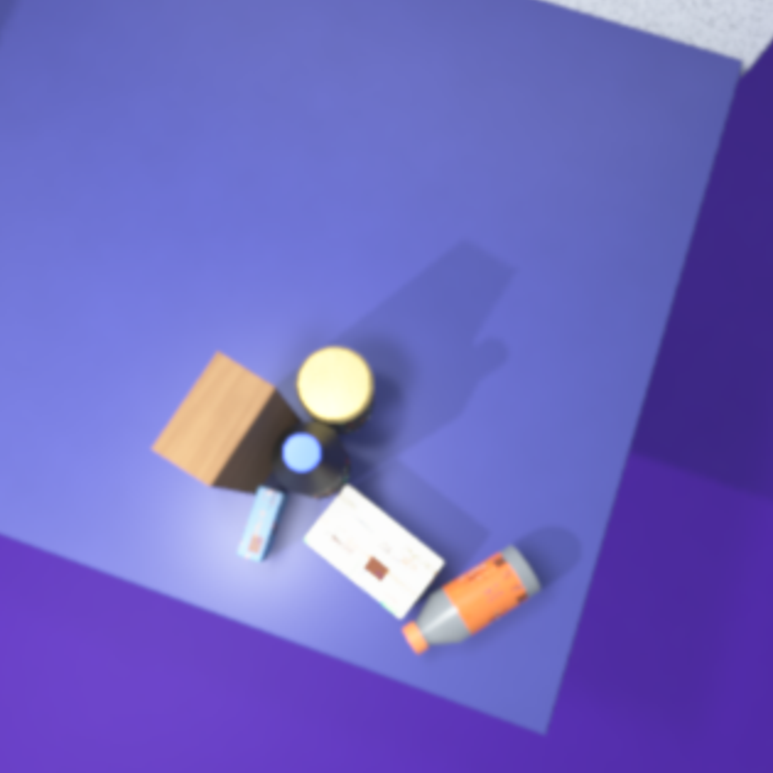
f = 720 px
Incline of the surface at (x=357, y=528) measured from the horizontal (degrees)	0
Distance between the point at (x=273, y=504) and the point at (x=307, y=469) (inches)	5.0
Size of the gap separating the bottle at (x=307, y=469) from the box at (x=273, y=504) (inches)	0.4
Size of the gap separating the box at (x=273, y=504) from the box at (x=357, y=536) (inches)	1.4
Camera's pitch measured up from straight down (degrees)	11
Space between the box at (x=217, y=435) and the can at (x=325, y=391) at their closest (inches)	0.4
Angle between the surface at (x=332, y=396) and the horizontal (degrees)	0
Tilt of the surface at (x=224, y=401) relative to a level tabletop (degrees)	0
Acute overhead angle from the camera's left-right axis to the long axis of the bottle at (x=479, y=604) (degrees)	32
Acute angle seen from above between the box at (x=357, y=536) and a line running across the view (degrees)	38
